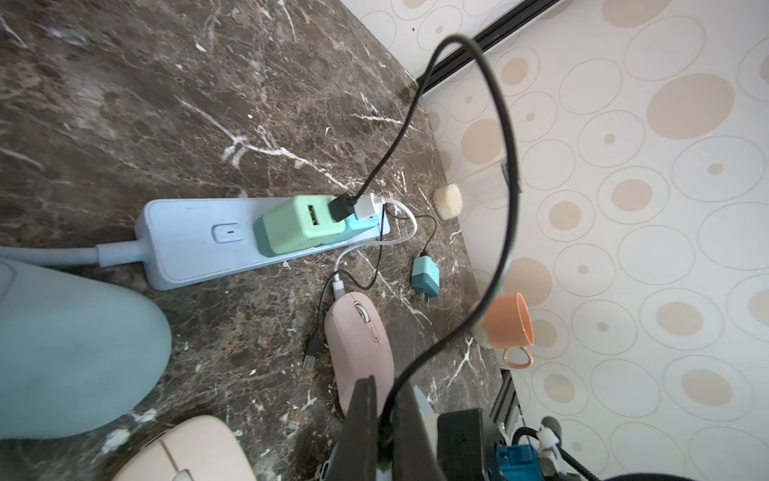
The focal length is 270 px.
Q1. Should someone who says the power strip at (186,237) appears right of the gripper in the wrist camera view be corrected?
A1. Yes.

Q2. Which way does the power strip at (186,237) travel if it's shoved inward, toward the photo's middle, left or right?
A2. Right.

